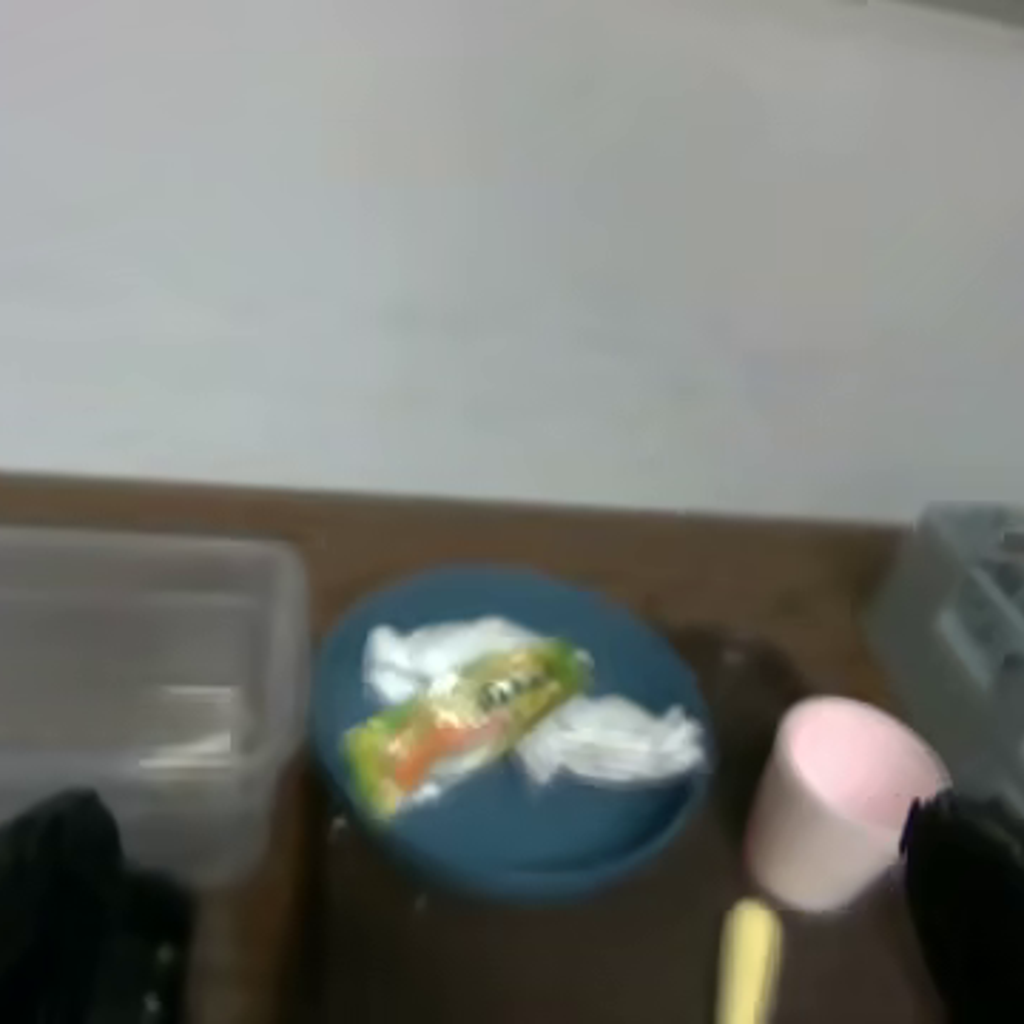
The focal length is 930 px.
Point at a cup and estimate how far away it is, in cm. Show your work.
Pixel: (854, 766)
Opposite edges: (770, 891), (889, 714)
Apparent span = √((889 − 770)² + (891 − 714)²) = 213 px
Real span ≈ 10.4 cm
Depth = focal length × real span ÷ apparent span = 930 × 10.4 ÷ 213 = 45.4 cm
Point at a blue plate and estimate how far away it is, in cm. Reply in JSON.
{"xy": [524, 840], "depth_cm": 45.4}
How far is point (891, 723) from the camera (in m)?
0.446
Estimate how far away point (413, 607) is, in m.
0.526
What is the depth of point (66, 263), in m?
0.533
